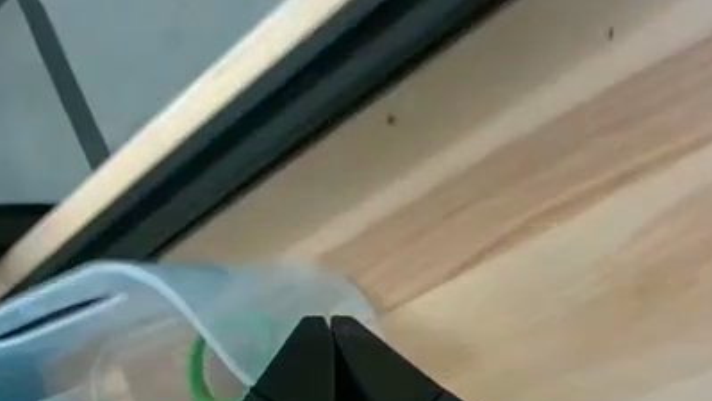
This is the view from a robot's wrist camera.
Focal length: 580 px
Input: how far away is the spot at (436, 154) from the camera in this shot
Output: About 15.8 centimetres from the camera.
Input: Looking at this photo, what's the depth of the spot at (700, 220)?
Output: Somewhere near 13.7 centimetres.
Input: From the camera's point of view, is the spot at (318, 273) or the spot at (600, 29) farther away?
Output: The spot at (318, 273) sits farther back.
